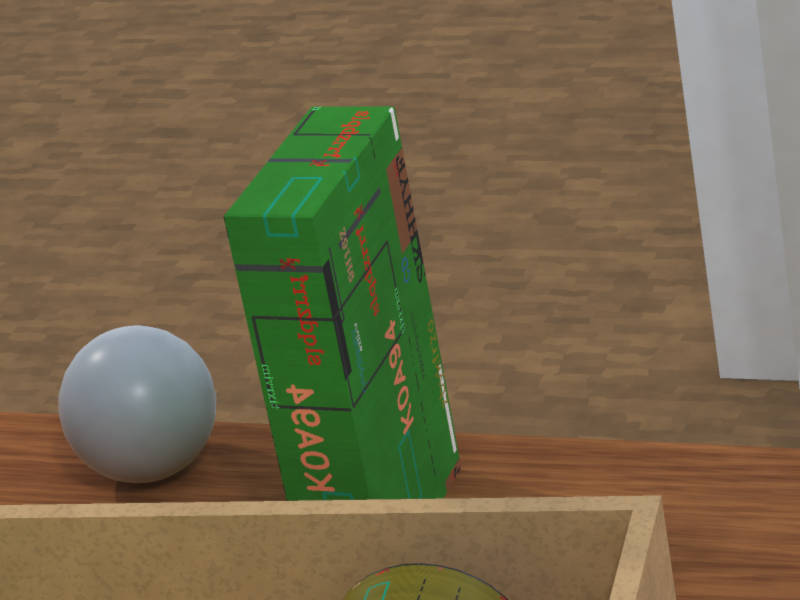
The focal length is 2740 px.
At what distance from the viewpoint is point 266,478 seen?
1157 mm

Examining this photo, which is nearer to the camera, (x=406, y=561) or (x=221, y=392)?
(x=406, y=561)

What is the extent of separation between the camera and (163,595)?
3.354ft

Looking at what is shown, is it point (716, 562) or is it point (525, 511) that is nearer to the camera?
point (525, 511)

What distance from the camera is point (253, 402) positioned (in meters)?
2.924

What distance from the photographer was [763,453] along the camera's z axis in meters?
1.110

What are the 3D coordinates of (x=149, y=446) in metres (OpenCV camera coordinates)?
(-0.104, 0.061, 1.134)

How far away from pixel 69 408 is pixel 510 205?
2.106 m

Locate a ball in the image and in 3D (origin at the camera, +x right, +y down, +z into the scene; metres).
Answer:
(137, 404), at (-0.108, 0.043, 1.129)

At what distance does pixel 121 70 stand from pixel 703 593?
2.819 metres

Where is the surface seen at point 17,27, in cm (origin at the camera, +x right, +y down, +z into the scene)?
(-55.6, -39.6, 398.0)

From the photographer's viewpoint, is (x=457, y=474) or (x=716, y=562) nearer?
(x=716, y=562)

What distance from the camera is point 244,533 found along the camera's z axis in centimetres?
99.9

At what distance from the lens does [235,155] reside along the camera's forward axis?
3.473m

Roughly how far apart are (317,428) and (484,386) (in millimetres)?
1841

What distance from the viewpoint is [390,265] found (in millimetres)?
1059

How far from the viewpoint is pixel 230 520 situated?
997mm

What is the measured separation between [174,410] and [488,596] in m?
0.239
